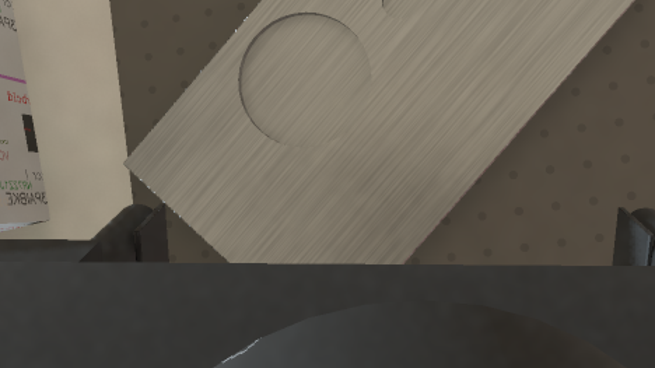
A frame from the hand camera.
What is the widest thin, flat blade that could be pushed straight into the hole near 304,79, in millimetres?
About 46 mm
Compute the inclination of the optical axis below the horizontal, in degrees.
About 79 deg
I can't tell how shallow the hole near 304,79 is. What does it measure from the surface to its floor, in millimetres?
About 3 mm
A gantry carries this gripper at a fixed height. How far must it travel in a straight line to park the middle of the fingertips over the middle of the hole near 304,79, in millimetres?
About 63 mm
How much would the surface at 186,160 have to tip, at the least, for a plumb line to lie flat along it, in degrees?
About 90 deg
